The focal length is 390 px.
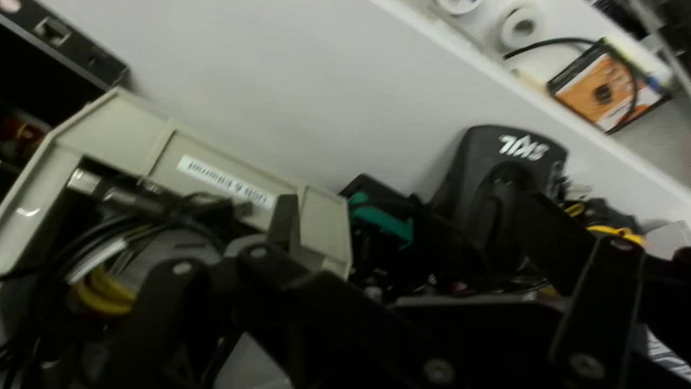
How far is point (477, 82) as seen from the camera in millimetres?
385

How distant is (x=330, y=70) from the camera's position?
1.298 ft
